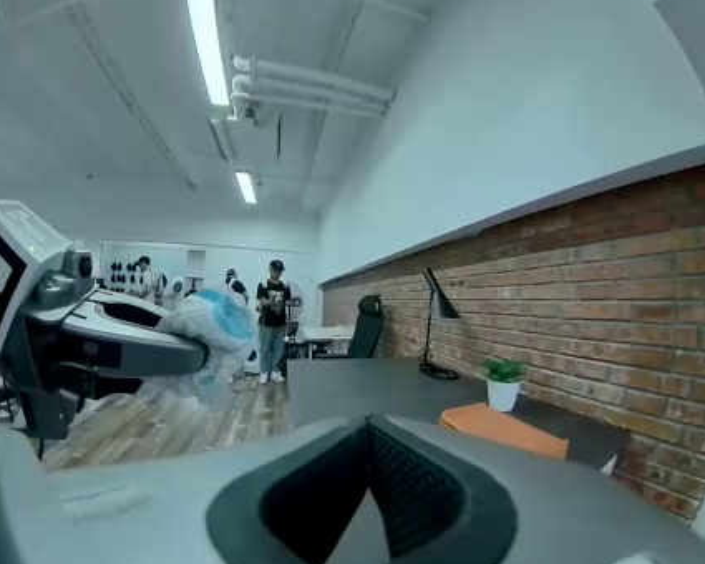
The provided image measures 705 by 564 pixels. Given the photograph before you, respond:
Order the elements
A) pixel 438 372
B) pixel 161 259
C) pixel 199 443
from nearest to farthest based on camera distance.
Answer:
pixel 438 372
pixel 199 443
pixel 161 259

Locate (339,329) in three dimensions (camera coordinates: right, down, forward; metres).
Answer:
(-0.141, 0.496, 2.590)

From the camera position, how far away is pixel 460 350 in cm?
118.7

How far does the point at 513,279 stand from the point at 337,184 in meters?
3.55

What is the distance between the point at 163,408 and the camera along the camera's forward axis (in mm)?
1940

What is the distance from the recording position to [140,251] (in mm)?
4703

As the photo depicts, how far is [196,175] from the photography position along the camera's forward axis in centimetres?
440.4

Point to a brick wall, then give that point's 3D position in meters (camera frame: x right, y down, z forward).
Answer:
(581, 297), at (0.726, 0.045, 0.623)

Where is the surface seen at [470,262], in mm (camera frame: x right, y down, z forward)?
(586, -98, 1172)

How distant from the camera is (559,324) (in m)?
0.69

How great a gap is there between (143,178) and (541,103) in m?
6.58

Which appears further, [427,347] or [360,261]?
[360,261]

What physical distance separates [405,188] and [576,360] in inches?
54.14

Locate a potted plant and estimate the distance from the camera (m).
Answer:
[503,382], 0.687 m

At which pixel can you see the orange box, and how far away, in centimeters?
(503, 433), 42.0 centimeters

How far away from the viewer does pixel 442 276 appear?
4.604ft

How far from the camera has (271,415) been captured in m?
2.20

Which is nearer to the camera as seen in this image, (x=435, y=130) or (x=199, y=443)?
(x=435, y=130)

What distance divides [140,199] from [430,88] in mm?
6282

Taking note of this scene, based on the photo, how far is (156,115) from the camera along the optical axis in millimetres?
2575
